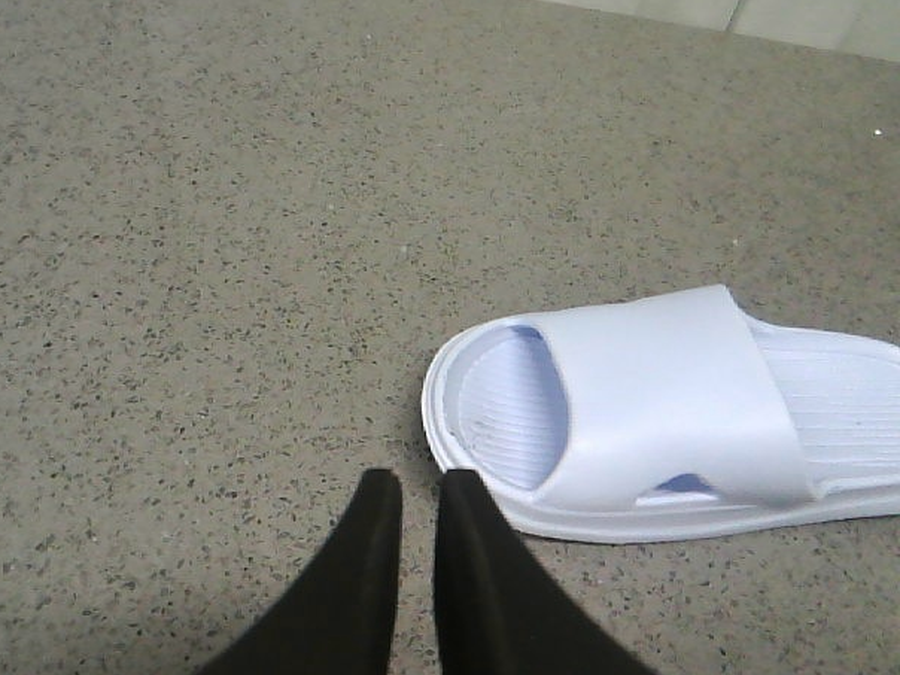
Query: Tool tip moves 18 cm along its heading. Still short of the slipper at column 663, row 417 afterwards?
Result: no
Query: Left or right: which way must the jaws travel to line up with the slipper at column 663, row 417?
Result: right
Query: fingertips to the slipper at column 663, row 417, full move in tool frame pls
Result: right: 8.6 cm, down: 5.3 cm, forward: 12.9 cm
